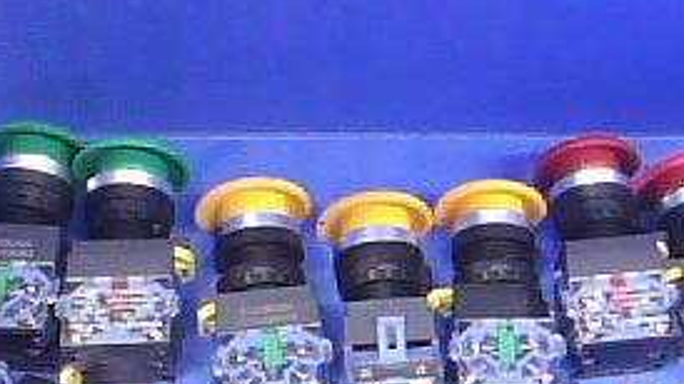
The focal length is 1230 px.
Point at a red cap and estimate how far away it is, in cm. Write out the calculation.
Pixel: (577, 153)
Endpoints: (537, 167), (638, 149)
Size in the image = sqrt((638 - 537)**2 + (167 - 149)**2) = 103 px
Actual size ~ 3.5 cm
Depth = focal length * actual size / size in the image = 1230 * 3.5 / 103 = 41.8 cm
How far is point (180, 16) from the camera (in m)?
0.40
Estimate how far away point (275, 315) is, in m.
0.38
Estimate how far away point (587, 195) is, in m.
0.41
